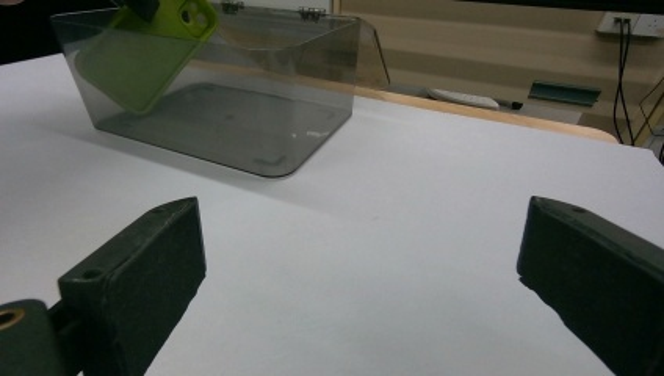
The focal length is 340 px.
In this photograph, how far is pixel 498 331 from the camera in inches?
6.53

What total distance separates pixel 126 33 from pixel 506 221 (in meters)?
0.305

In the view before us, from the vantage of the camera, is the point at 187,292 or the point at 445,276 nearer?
the point at 187,292

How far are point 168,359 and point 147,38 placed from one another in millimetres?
213

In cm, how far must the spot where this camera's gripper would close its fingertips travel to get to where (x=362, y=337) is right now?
7.9

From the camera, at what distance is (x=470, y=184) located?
0.274 metres

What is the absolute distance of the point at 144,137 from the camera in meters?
0.304

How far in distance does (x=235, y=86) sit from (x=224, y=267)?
12.1 cm

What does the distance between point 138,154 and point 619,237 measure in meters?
0.320

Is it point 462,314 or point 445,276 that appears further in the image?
point 445,276

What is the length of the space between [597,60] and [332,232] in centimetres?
132.5

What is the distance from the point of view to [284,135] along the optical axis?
25.1 centimetres

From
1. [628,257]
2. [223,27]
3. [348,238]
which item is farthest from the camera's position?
[223,27]

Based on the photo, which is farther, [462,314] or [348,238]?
[348,238]

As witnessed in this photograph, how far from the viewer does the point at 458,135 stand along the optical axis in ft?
1.141

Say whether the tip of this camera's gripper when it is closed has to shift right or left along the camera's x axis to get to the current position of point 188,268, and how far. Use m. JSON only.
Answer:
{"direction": "left", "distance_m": 0.043}

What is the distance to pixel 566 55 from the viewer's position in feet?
3.735

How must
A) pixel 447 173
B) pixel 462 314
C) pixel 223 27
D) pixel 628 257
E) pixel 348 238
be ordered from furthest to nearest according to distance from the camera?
pixel 223 27 → pixel 447 173 → pixel 348 238 → pixel 462 314 → pixel 628 257

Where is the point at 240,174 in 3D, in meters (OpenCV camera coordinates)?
(-0.072, -0.011, 0.273)

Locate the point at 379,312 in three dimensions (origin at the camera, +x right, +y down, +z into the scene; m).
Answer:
(0.025, 0.063, 0.173)

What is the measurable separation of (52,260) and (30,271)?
1.0 cm

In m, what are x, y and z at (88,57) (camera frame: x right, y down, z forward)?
(-0.199, -0.108, 0.277)

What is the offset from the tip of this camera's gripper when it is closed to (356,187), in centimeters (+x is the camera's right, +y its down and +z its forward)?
(1.1, -0.9, 15.3)

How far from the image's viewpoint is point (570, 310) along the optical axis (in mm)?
77

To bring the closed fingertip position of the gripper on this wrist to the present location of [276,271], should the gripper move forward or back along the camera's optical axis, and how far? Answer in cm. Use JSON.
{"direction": "forward", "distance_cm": 8.0}

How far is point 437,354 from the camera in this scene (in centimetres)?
15.5

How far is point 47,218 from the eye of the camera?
221 mm
